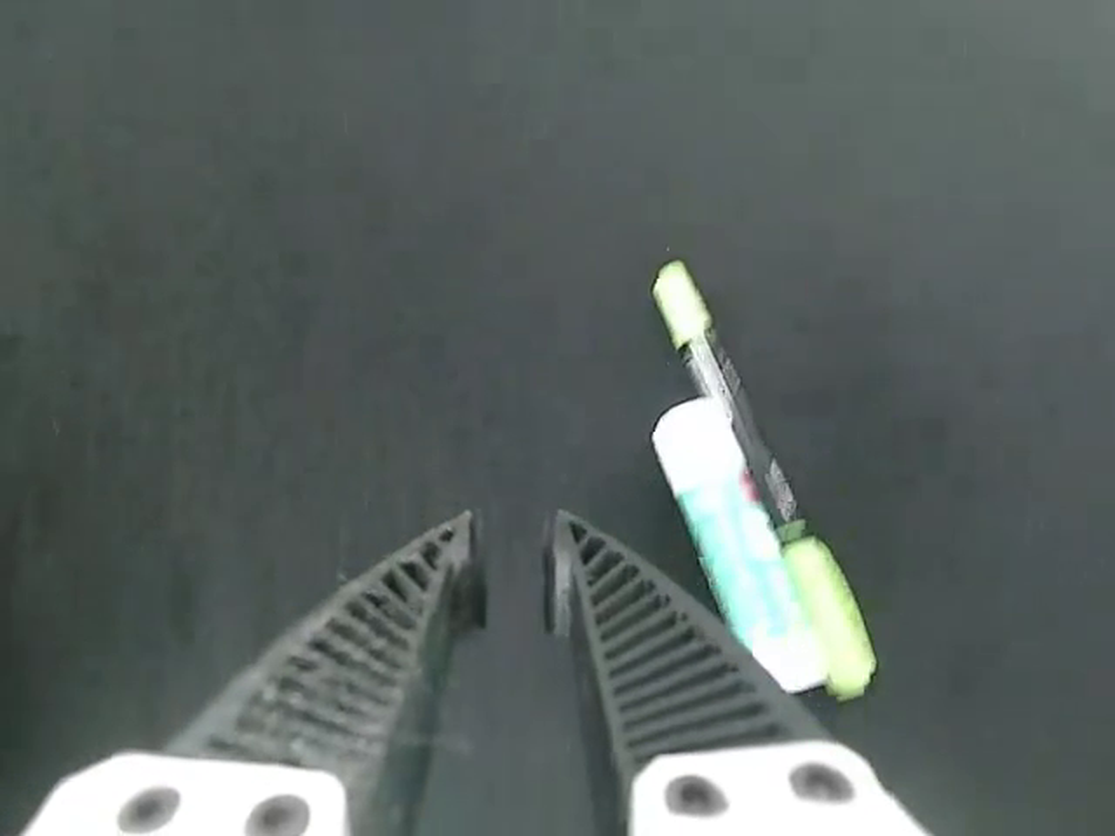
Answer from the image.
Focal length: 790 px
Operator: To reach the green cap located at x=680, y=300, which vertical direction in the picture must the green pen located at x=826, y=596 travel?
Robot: up
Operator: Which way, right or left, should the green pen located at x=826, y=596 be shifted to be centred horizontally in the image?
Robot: left
